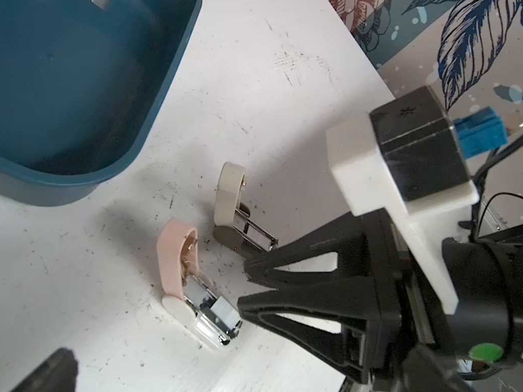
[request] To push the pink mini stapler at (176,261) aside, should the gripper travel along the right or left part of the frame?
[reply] left
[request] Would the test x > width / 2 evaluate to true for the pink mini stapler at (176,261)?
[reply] no
